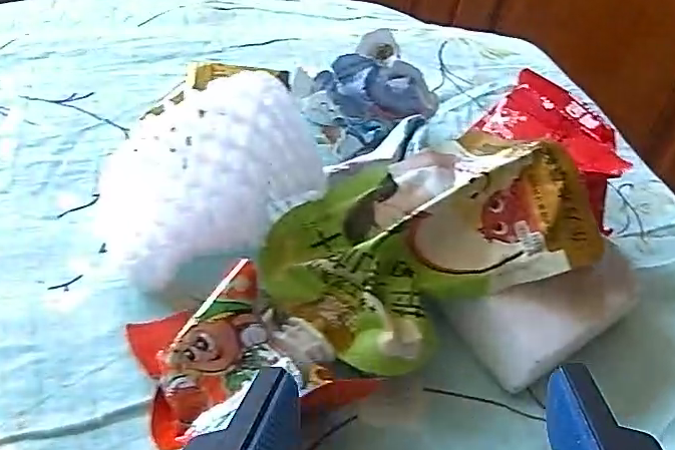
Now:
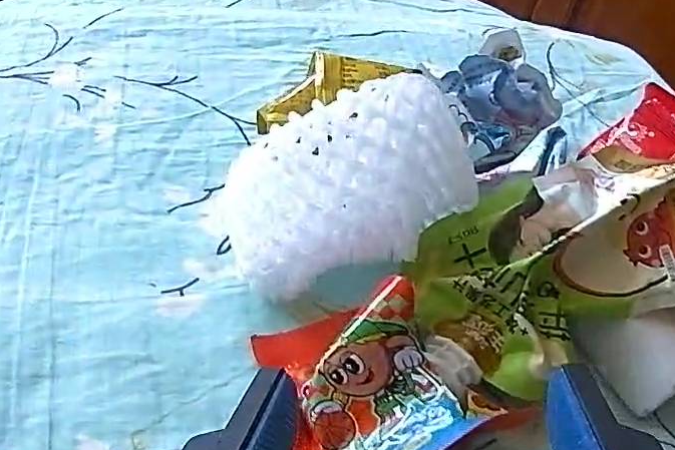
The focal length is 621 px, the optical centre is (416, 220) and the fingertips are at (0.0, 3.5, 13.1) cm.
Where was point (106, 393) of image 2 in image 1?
out of view
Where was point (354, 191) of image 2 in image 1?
[201, 183]
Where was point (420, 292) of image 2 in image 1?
[273, 276]
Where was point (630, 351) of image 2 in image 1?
[489, 327]
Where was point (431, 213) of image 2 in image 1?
[278, 202]
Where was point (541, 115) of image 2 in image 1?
[419, 109]
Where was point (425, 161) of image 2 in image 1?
[266, 152]
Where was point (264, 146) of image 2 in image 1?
[128, 149]
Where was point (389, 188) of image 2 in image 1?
[233, 179]
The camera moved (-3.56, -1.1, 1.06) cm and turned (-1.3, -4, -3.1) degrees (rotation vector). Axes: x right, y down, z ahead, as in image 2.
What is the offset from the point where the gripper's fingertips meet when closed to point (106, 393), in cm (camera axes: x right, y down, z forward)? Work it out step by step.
Match in image 1: out of view, so can't triangulate
Depth ≈ 16.8 cm
Right of the camera ≈ -9.5 cm
Down from the camera ≈ 5.3 cm
Offset = (right, down, depth) - fingertips = (-9.5, 5.3, 16.8) - (0.0, 3.5, 13.1) = (-9.5, 1.8, 3.7) cm
Is that point where the fingertips would close? no
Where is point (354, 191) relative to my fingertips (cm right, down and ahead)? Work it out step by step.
Match in image 1: (201, 183)
Lens distortion: too large to triangulate
Depth ≈ 18.2 cm
Right of the camera = (x - centre x) · depth / focal length = (354 - 416) · 18.2 / 621 = -1.8 cm
Down from the camera = (y - centre y) · depth / focal length = (191 - 220) · 18.2 / 621 = -0.8 cm
Offset = (right, down, depth) - fingertips = (-1.8, -0.8, 18.2) - (0.0, 3.5, 13.1) = (-1.8, -4.3, 5.1) cm
Is that point where the fingertips would close? no
